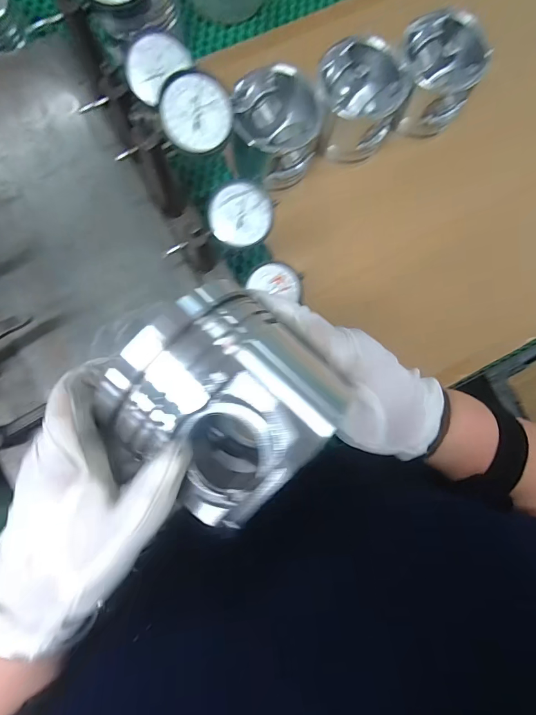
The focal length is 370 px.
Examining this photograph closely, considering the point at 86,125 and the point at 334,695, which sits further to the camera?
the point at 86,125

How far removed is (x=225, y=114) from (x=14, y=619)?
1.076ft

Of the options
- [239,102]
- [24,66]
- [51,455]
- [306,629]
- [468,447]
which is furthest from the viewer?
[239,102]

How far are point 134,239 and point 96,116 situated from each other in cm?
13.0

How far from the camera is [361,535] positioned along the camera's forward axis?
0.301m

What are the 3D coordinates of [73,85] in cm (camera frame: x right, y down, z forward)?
(-19.6, -27.4, 37.1)

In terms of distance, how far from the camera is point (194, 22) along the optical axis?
0.570 meters

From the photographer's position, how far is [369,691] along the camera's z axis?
0.260 metres

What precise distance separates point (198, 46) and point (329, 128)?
10.71 inches

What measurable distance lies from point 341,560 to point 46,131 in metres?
0.484

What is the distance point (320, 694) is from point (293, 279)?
0.323 m

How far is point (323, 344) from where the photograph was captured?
0.736 ft

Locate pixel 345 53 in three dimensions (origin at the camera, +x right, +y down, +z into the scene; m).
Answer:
(0.097, -0.380, 0.460)

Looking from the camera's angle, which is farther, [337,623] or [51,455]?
[337,623]

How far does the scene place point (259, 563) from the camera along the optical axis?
0.296 m

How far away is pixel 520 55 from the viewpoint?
56.0 centimetres

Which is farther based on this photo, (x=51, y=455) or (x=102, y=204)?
(x=102, y=204)

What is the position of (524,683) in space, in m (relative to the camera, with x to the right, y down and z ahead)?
(0.173, 0.220, 0.249)

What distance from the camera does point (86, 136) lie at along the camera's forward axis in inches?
14.64

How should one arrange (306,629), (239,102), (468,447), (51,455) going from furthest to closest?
(239,102) → (306,629) → (468,447) → (51,455)

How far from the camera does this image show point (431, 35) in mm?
477

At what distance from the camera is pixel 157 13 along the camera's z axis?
0.491 meters

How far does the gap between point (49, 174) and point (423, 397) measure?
1.310 ft
